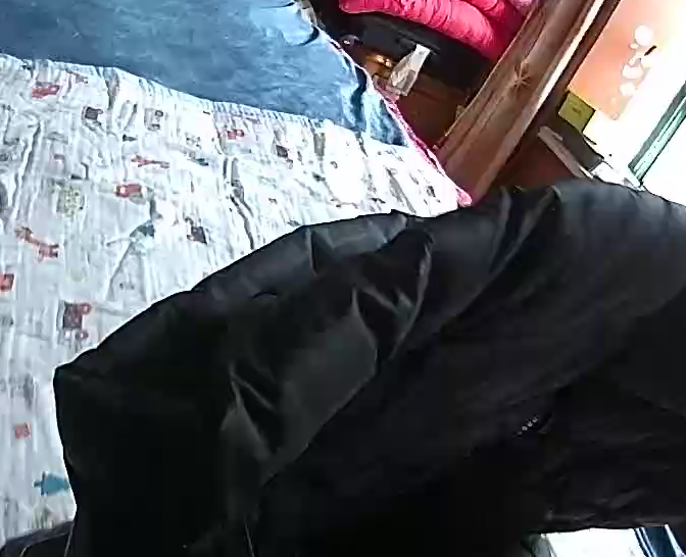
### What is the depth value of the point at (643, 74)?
77.1 inches

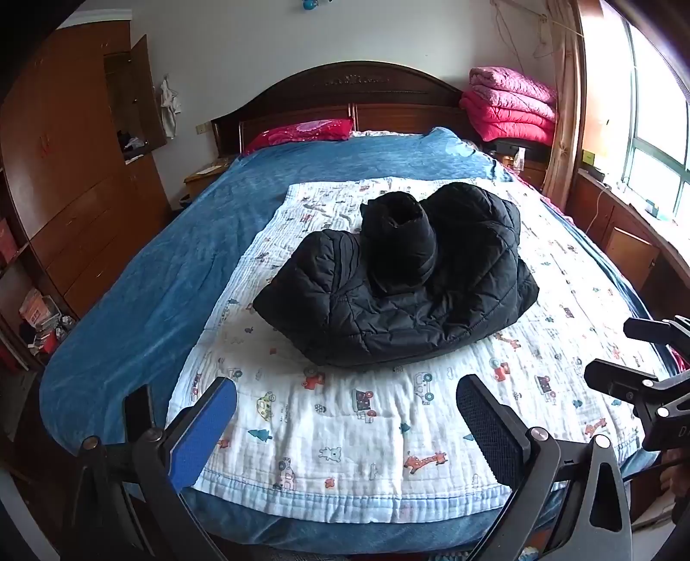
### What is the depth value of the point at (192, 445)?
2.7 inches

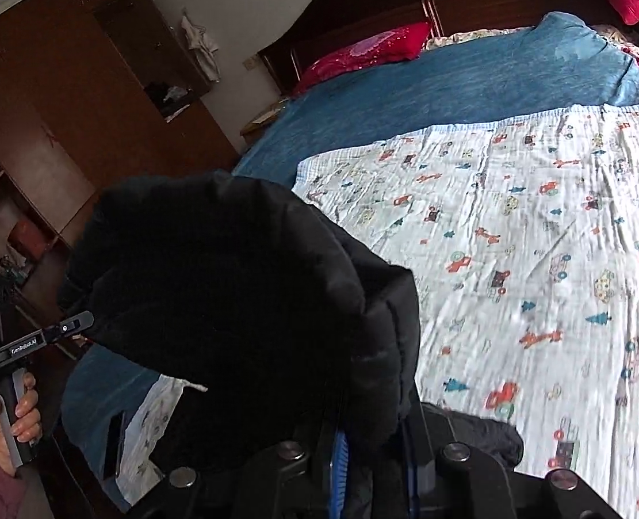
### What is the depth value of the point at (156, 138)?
91.1 inches

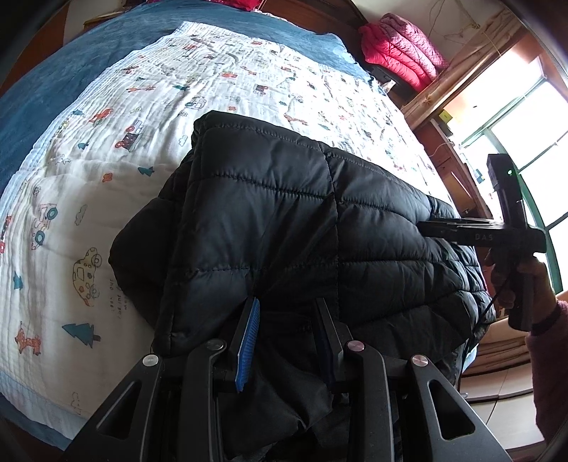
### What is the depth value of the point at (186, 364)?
2.4 inches

